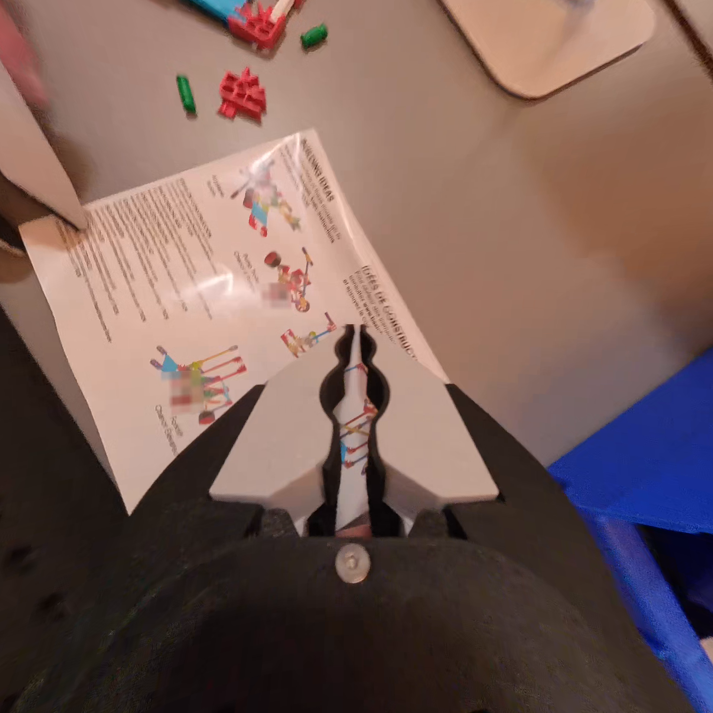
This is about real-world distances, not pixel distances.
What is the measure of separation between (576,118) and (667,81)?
0.100 metres

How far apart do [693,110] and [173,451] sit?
43.1 centimetres

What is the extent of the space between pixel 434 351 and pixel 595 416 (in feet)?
0.359

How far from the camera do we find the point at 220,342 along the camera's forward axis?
15.0cm

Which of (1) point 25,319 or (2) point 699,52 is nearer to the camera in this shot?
(1) point 25,319

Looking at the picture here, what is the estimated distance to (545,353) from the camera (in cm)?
18.2

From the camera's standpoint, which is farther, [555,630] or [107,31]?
[107,31]

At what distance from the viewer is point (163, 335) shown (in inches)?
5.72

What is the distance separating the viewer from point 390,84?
188 mm

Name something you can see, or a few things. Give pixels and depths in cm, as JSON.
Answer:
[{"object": "blue bin", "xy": [636, 443], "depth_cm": 14.7}, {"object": "wooden board", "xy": [559, 46], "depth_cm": 21.3}]

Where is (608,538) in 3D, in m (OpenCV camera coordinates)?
(0.099, 0.072, 0.118)

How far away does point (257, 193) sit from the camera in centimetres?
16.3

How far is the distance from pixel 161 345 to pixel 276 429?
10.2 cm

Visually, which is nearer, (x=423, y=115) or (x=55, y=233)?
(x=55, y=233)

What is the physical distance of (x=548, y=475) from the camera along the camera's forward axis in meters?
0.068

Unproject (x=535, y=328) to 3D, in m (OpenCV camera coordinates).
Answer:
(0.110, -0.017, 0.183)

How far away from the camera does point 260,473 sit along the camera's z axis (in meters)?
0.067

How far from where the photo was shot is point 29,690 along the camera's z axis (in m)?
0.105
